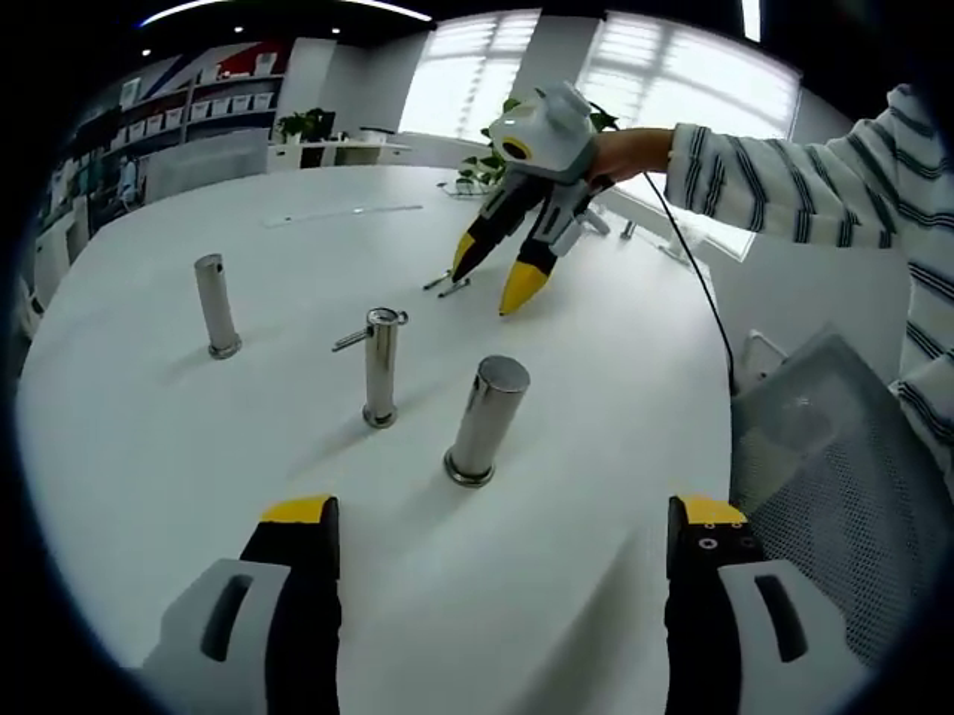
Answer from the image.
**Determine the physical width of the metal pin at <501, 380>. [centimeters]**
1.8 cm, roughly.

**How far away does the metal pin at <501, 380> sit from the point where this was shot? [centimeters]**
That's 11.1 cm.

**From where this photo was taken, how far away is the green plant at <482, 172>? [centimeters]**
It's roughly 67.8 cm from the lens.

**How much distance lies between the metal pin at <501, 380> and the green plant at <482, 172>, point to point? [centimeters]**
Around 74.5 cm.

